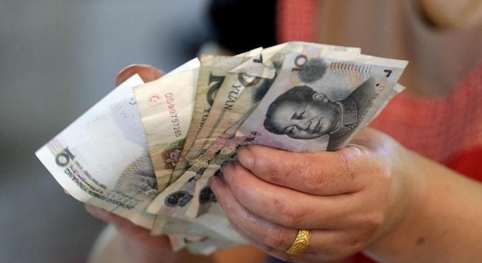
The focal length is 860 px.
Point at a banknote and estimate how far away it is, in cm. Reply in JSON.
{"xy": [237, 119], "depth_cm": 52.7}
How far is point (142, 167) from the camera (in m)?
0.551
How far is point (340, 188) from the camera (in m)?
0.530
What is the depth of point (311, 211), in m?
0.527
